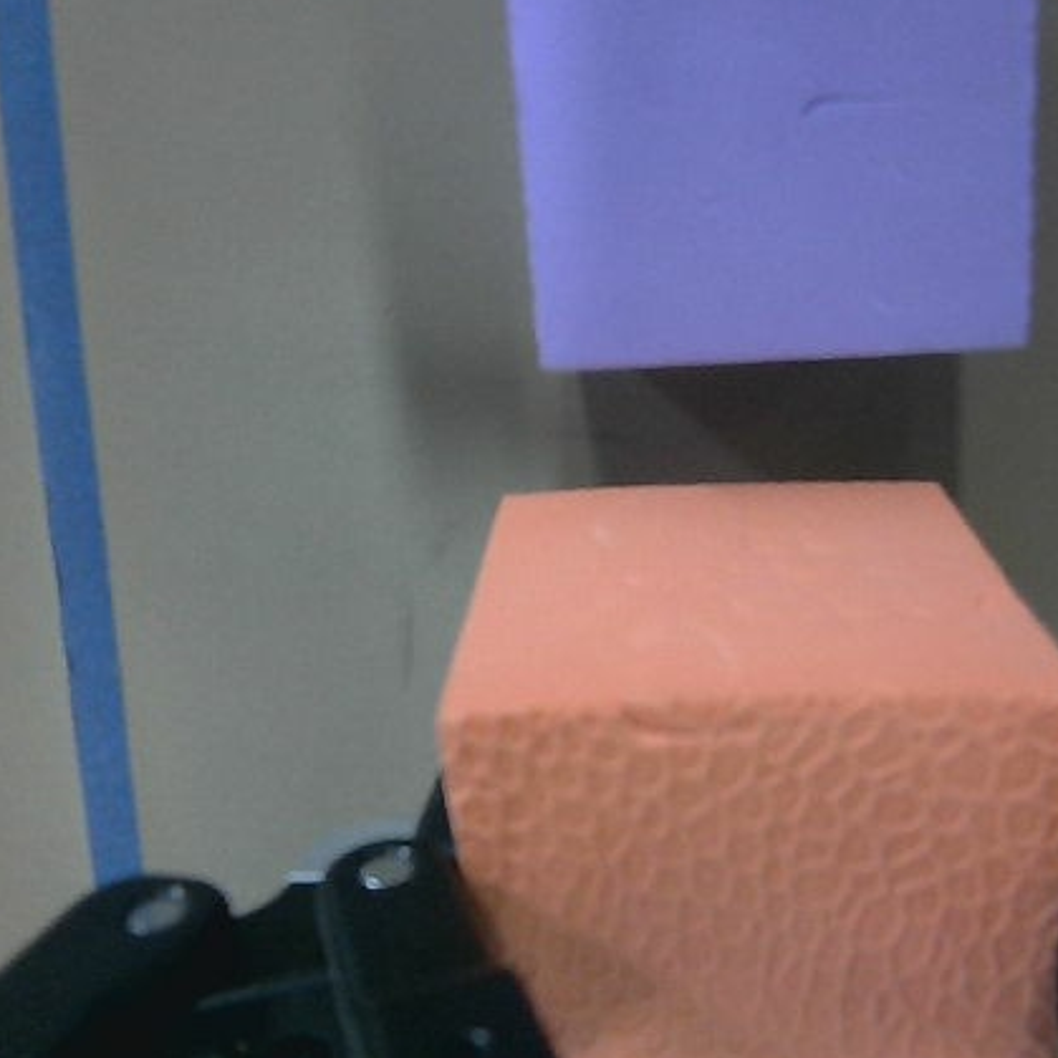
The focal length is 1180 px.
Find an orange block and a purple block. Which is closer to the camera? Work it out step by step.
Orange block: at (763, 743), depth ≈ 10.6 cm
Purple block: at (776, 112), depth ≈ 13.7 cm
Depths: 10.6 < 13.7
Answer: orange block
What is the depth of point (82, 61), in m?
0.20
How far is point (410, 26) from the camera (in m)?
0.20
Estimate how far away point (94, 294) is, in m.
0.20
